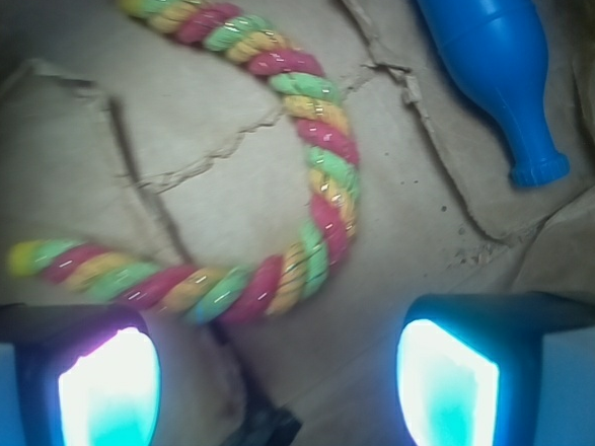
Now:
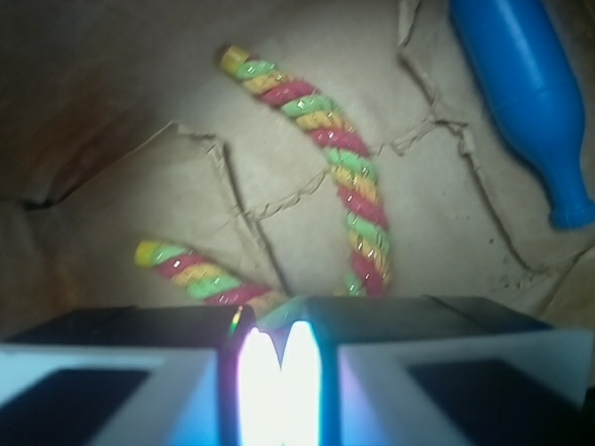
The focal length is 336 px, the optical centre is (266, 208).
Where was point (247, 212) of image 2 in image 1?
[144, 183]
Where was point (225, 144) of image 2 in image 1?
[114, 97]
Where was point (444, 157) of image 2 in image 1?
[385, 110]
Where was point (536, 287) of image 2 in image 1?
[499, 261]
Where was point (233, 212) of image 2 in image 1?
[121, 183]
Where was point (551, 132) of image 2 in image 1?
[510, 67]
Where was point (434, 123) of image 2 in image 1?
[373, 68]
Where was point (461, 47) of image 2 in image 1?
out of view
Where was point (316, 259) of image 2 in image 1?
[235, 241]
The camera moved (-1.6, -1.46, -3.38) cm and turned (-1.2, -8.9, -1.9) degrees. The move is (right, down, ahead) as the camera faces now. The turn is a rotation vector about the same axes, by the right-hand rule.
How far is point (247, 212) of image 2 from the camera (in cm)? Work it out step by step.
Match in image 1: (144, 183)
Lens distortion: small
Corrected for the turn = (144, 183) rotated by (1.2, 8.9, 1.9) degrees = (201, 174)
Shift in x = 201 - 247 = -46 px
Pixels from centre = 201 - 266 = -65 px
Depth = (focal length * move right - pixels from centre * move ahead) / shift = (336 * (-1.6) - (-65) * (-3.38)) / (-46) = (-537.6 - 219.7) / (-46) = -757.3 / (-46) = 16.5 cm
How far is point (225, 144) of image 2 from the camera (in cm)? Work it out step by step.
Match in image 1: (114, 97)
Lens distortion: small
Corrected for the turn = (114, 97) rotated by (1.2, 8.9, 1.9) degrees = (176, 91)
Shift in y = 91 - 144 = -53 px
Pixels from centre = 91 - 208 = -117 px
Depth = (focal length * move down - pixels from centre * move ahead) / shift = (336 * (-1.46) - (-117) * (-3.38)) / (-53) = (-490.56 - 395.46) / (-53) = -886.02 / (-53) = 16.7 cm
